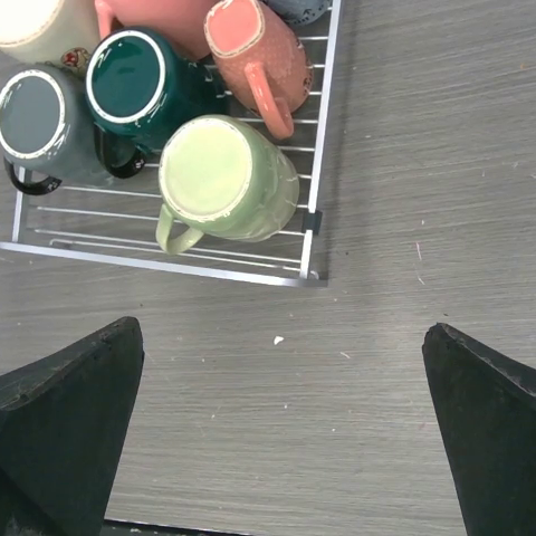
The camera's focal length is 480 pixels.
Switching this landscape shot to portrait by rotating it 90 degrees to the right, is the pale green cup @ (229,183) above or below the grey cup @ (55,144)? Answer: below
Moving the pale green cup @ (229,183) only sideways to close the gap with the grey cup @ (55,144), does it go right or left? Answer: left
